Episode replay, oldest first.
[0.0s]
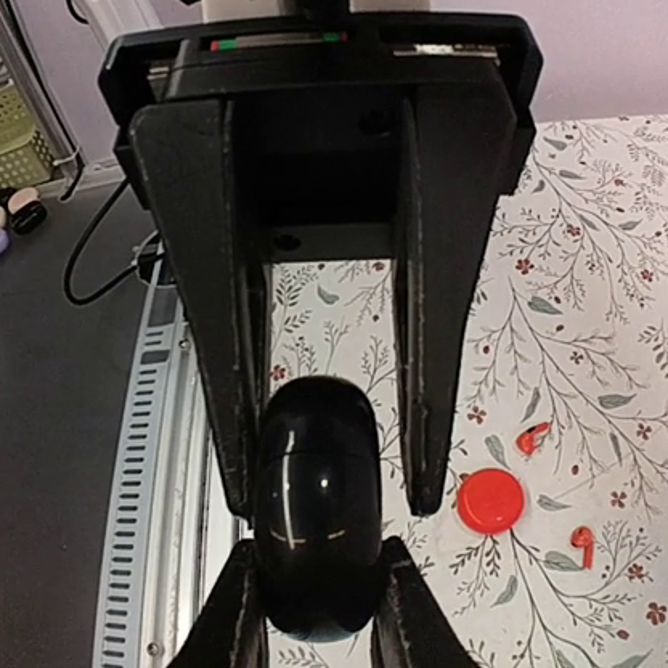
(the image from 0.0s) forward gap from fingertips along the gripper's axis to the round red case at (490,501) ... 7 inches
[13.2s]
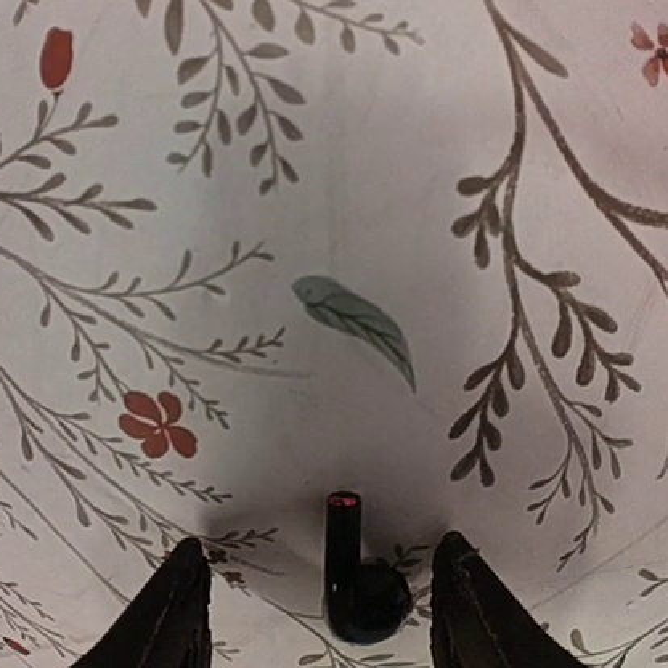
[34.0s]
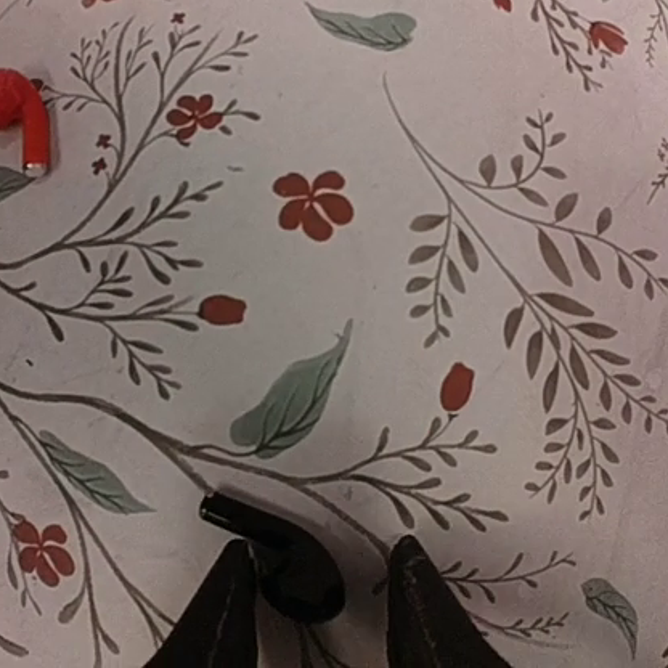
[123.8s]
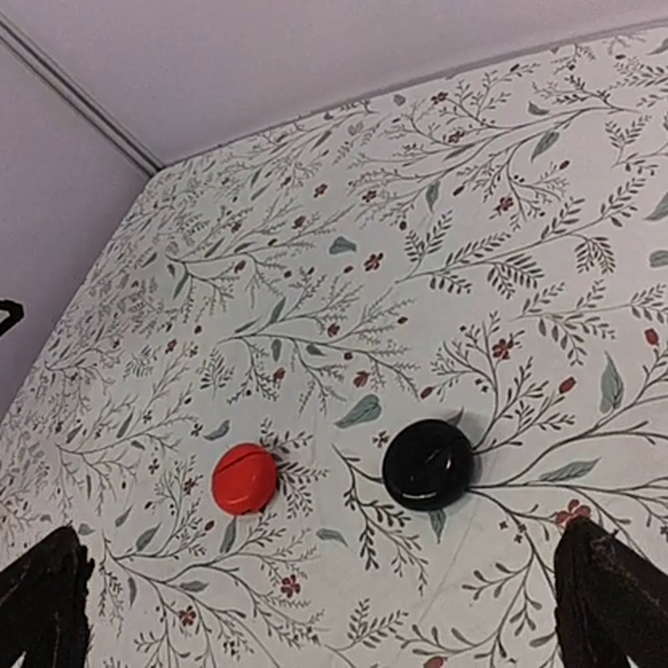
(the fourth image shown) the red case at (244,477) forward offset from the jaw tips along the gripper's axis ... 7 inches
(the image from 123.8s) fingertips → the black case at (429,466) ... 7 inches
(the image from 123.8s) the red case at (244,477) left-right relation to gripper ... left
